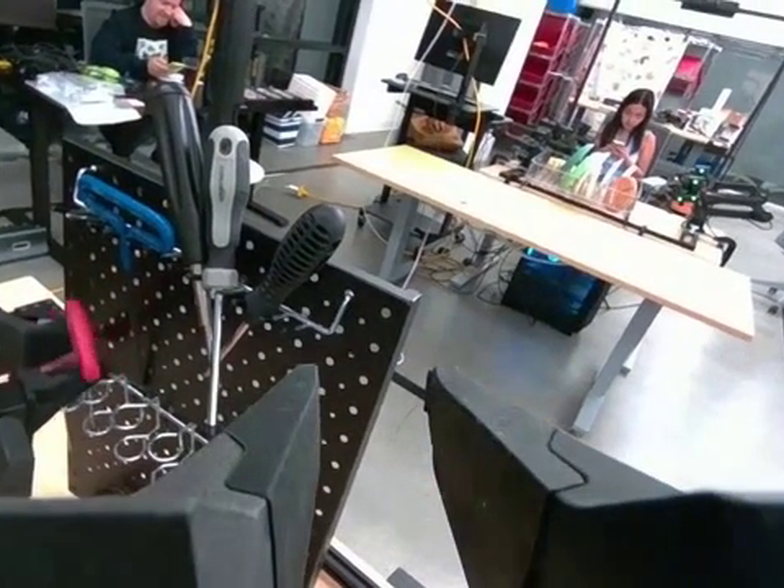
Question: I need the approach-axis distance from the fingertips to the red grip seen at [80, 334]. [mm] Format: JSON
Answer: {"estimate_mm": 267}

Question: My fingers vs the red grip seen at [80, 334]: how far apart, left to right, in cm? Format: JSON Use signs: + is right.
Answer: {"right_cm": -19.7}

